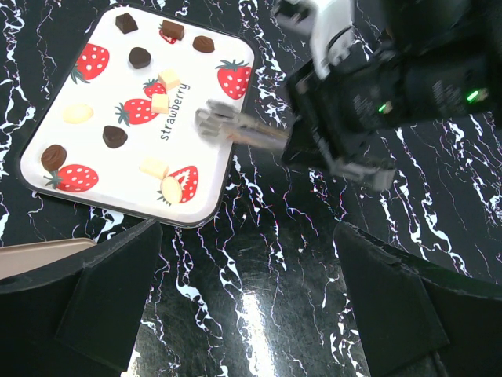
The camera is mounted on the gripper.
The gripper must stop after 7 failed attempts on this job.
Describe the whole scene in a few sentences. A white tray with a dark edge, decorated with red strawberries and the word "strawberry", sits on a black surface with white marble-like veins. Small dark brown and pale cream pieces are scattered on the tray. A dark robotic arm or gripper with small green lights reaches in from the right, and dark gripper fingers show at the bottom corners.
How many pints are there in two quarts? There are four pints in two quarts.
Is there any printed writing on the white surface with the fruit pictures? Yes, there is a printed word on it.
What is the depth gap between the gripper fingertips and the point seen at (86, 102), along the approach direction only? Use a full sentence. The point seen at (86, 102) lies ahead of the gripper tips, along the gripper axis, by 11.8 in.
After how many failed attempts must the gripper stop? It must stop after 7 failed attempts.
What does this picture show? It shows a dark robotic gripper reaching toward a strawberry-patterned tray holding small brown and cream pieces on a black marbled surface.
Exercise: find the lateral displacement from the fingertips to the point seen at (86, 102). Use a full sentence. Measured left/right from the fingertips, the point seen at (86, 102) sits 9.5 in to the left.
